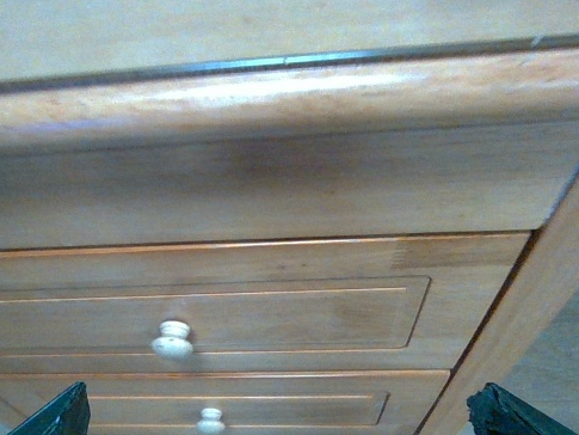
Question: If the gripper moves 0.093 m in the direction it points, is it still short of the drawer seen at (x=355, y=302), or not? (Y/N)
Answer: Y.

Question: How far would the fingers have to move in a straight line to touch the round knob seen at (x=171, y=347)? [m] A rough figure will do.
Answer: 0.18 m away.

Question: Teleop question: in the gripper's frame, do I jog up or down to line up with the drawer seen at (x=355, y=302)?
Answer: Move the gripper down.

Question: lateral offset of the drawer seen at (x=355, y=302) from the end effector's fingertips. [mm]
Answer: Close to 58 mm right.

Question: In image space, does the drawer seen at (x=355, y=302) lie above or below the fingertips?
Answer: In the image, the drawer seen at (x=355, y=302) is above the fingertips.

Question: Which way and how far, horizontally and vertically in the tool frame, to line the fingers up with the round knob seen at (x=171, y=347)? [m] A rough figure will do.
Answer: Move 0.04 m left and 0.10 m down.

